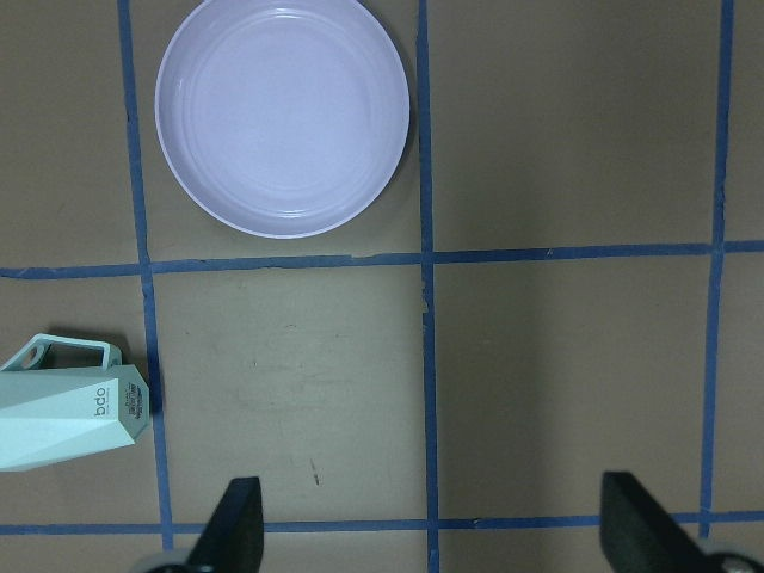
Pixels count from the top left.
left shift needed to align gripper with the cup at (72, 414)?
Yes

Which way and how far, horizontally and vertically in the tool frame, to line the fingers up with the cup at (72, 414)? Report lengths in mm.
Move 253 mm to the left and 68 mm down.

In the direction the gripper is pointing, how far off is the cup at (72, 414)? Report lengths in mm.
253 mm along the approach axis.

